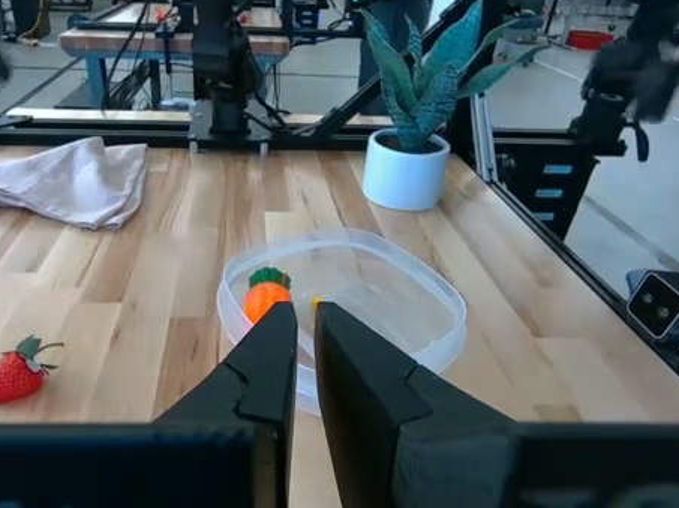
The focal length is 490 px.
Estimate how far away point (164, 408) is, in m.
0.328
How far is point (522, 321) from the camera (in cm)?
41.6
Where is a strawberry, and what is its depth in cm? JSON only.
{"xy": [20, 373], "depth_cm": 32.6}
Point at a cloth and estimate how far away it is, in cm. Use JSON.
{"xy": [77, 183], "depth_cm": 57.6}
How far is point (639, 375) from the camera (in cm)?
36.6
